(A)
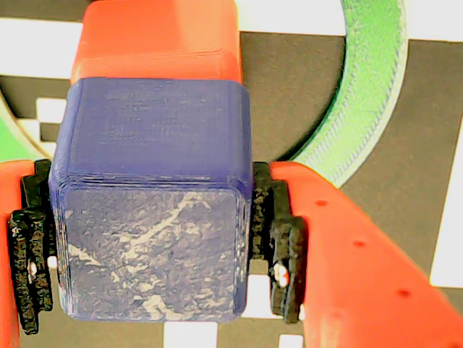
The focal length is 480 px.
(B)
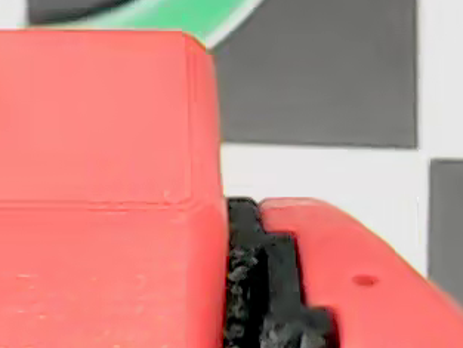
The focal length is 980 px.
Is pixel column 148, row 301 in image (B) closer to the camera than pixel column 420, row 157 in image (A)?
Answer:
yes
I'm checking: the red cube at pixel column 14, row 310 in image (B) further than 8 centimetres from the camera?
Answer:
yes
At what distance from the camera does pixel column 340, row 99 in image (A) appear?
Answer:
17.3 centimetres
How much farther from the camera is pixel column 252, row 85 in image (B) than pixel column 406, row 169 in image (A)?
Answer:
7.5 centimetres
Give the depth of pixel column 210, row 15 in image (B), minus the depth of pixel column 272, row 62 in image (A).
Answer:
8.4 centimetres
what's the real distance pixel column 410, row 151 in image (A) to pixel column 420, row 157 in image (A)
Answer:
0.5 centimetres
